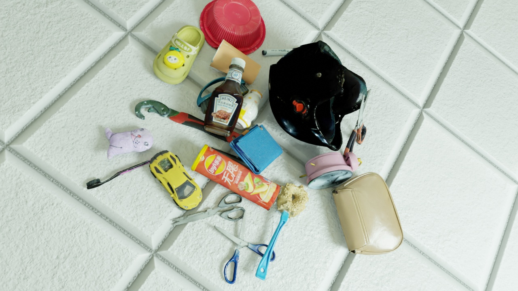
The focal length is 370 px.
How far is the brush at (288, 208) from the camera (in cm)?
90.1
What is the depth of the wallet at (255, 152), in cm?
92.8
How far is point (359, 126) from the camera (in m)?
0.966
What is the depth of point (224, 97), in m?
0.887
